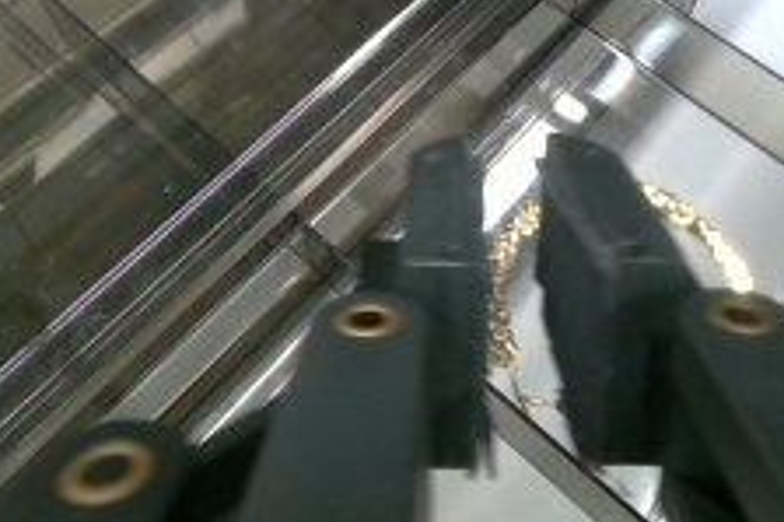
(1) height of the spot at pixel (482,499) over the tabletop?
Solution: 0 mm.
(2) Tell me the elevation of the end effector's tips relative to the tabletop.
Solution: 91 mm.
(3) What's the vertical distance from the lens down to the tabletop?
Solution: 192 mm.
